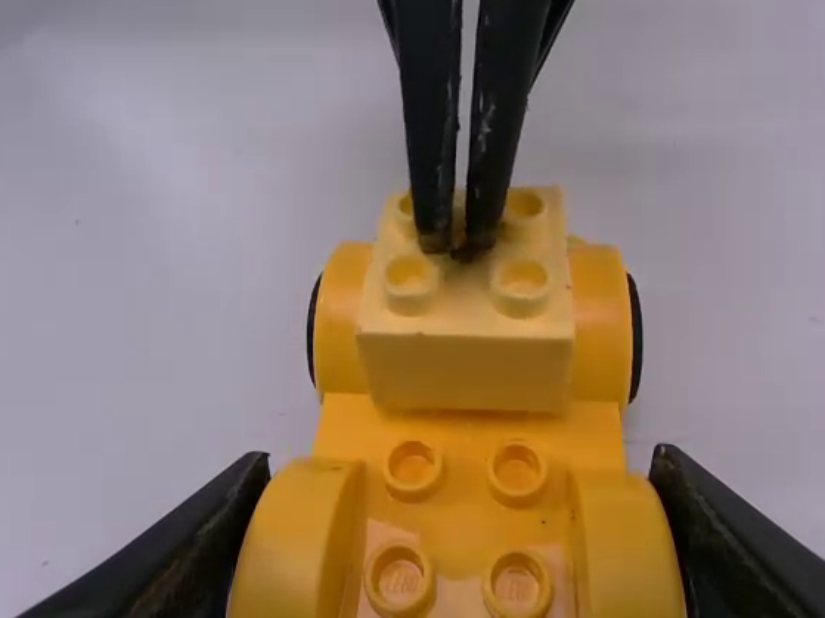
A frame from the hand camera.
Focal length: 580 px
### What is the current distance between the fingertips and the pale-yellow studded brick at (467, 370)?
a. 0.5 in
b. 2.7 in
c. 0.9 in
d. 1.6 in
c

